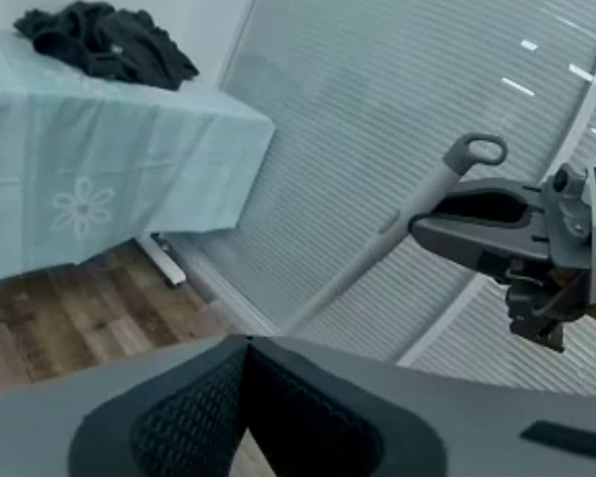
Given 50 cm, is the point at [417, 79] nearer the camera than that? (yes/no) No
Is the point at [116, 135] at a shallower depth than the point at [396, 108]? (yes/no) Yes
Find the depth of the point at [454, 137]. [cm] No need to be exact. 81
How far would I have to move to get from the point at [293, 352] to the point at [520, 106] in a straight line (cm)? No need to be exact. 92
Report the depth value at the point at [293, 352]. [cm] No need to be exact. 11
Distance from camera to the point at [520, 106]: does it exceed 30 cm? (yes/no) Yes
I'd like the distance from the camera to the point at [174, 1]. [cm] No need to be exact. 91
